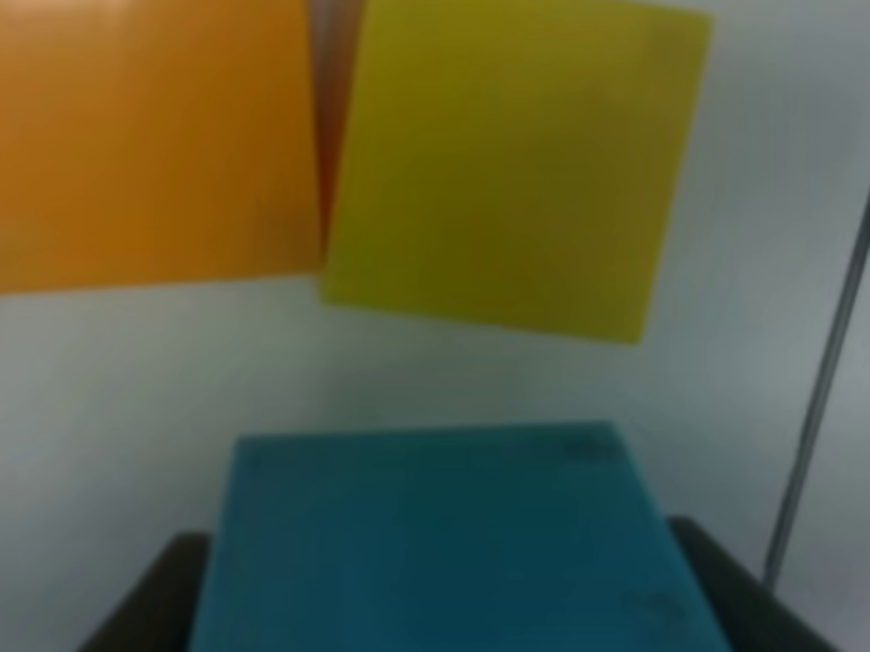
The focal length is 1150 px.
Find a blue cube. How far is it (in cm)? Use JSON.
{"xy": [529, 626], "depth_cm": 10.1}
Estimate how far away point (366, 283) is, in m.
0.14
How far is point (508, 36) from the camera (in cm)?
13.2
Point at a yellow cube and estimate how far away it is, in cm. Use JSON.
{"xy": [518, 114], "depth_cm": 13.5}
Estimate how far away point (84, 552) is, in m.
0.18
